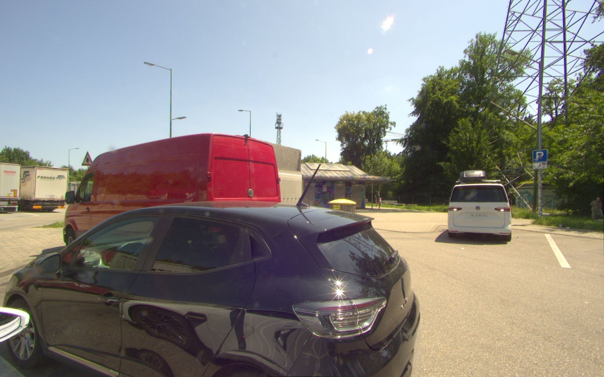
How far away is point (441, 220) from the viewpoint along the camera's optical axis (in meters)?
18.4

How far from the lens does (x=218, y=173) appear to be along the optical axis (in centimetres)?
504

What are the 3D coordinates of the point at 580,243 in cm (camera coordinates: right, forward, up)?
(873, 971, -150)

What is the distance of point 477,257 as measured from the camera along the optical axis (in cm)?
753

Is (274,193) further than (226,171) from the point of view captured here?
Yes

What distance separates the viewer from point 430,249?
8.77 m

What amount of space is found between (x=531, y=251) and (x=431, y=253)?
2.78 m

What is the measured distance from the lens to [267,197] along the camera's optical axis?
5878mm

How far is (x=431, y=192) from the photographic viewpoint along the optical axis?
5009cm

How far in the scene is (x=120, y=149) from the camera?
22.4ft

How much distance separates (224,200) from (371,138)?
6286cm

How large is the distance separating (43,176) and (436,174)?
167 ft

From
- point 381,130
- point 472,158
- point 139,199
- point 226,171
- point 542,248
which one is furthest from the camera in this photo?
point 381,130

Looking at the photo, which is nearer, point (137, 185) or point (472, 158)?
point (137, 185)

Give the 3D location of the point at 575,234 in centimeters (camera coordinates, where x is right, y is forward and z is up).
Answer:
(1054, 1192, -149)

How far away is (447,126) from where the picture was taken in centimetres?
4930

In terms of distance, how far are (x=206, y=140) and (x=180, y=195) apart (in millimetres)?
1015

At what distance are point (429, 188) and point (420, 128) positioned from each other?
9.79 metres

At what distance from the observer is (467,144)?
31.0 metres

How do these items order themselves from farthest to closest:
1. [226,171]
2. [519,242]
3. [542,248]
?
1. [519,242]
2. [542,248]
3. [226,171]

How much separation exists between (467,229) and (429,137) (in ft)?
141

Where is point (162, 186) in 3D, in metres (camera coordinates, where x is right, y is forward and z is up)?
(-2.52, 5.56, 0.14)

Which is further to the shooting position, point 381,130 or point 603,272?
point 381,130
